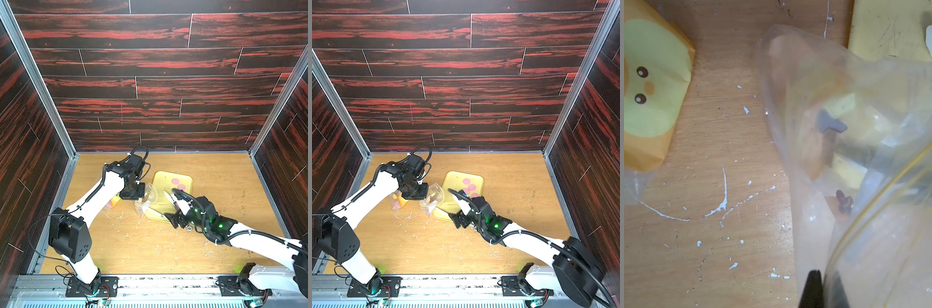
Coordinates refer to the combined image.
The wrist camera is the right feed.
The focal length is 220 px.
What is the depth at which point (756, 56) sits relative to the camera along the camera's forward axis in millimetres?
210

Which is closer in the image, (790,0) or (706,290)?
(790,0)

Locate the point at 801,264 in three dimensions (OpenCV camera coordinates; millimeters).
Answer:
(28, 115, 239)

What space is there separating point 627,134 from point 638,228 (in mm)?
110

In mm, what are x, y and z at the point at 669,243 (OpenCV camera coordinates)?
(-114, 91, 260)

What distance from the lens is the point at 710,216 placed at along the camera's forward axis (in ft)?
0.820

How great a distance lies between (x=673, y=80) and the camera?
0.673ft

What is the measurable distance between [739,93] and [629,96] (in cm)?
8.1

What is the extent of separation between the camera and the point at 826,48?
199 mm

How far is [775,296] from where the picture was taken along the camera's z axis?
27.0cm

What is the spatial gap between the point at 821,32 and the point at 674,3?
129mm

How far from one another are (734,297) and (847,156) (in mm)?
209

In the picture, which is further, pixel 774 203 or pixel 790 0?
pixel 774 203

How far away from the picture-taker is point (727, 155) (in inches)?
9.20

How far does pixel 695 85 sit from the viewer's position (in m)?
0.221

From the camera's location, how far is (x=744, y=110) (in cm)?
22.2

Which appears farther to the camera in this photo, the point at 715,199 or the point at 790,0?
the point at 715,199
